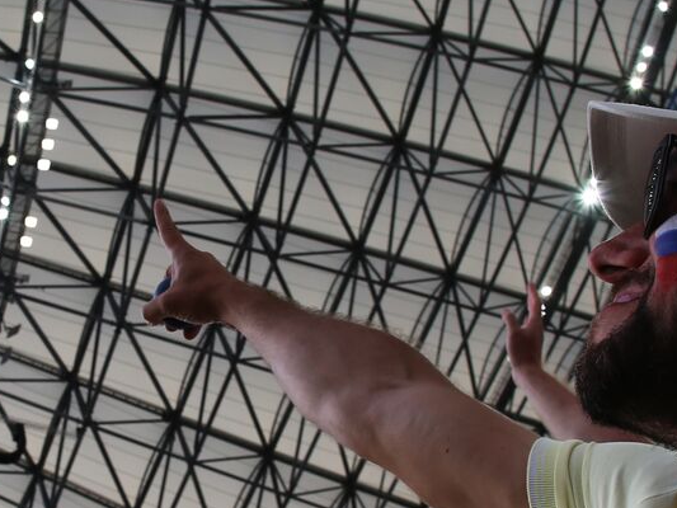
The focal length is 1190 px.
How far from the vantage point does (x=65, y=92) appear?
19764 mm

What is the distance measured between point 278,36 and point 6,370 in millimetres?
8407

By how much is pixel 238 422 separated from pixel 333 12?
8.03 meters

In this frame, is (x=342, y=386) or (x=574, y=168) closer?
(x=342, y=386)

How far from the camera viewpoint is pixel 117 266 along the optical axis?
21.8 metres

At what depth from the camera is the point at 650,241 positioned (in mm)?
2203

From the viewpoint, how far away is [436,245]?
71.1ft

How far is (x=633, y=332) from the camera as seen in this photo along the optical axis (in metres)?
2.09

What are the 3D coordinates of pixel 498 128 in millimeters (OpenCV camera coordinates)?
(2606, -2046, 20885)

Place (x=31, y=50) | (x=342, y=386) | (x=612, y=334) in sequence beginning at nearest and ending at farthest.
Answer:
(x=612, y=334), (x=342, y=386), (x=31, y=50)

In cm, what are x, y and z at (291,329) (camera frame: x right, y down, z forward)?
(-11, 17, 268)

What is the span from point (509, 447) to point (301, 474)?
21.3 m

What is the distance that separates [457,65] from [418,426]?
60.3 feet

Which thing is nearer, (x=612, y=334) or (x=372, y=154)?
(x=612, y=334)

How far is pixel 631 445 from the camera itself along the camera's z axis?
2.45 meters

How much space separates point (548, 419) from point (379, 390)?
0.94 m

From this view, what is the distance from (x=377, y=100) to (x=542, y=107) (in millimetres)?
2728

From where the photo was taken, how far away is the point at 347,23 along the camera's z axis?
19.6m

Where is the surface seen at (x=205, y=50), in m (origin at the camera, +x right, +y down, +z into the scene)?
(-2.23, -3.35, 20.04)

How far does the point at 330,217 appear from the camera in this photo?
21359 mm

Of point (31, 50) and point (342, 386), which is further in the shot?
point (31, 50)

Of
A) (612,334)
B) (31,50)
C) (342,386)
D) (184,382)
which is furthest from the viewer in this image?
(184,382)

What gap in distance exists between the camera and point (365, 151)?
821 inches
